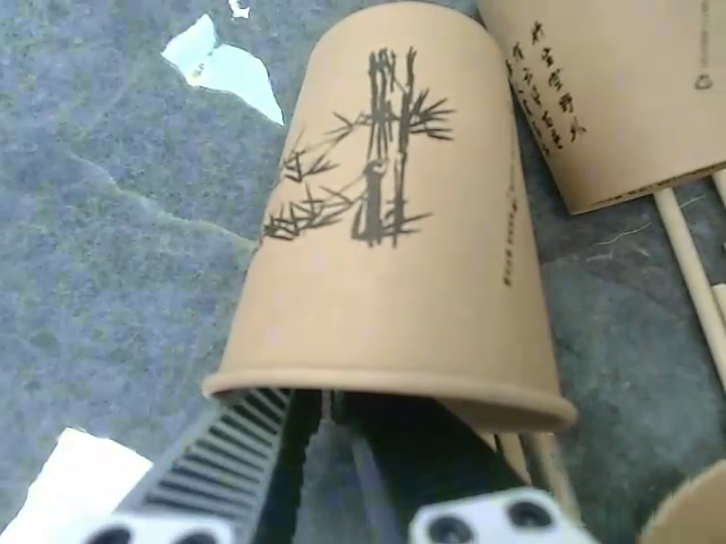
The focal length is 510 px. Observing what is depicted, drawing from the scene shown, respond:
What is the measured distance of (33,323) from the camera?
0.463 feet

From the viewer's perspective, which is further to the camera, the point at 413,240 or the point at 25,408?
the point at 25,408

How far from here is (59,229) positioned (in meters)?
0.145

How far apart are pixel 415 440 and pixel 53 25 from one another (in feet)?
0.511

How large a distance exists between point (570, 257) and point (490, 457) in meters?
0.078

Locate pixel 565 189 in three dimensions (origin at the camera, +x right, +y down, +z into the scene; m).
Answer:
(0.061, -0.022, 0.145)

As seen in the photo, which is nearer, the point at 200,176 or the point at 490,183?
the point at 490,183

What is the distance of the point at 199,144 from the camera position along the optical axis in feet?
0.503

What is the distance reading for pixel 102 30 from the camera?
154 mm

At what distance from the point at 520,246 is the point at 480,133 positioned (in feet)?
0.082

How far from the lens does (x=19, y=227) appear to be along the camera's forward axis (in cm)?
14.5

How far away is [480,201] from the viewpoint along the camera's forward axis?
0.097m

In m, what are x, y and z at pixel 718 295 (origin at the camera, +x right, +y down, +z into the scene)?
(0.105, 0.008, 0.147)

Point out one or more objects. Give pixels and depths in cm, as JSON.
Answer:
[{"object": "bamboo cup", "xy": [386, 227], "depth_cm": 8.9}]

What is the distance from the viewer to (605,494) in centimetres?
14.3

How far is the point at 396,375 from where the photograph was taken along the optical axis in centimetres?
7.6

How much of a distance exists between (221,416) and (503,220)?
6.4 cm

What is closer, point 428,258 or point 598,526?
point 428,258
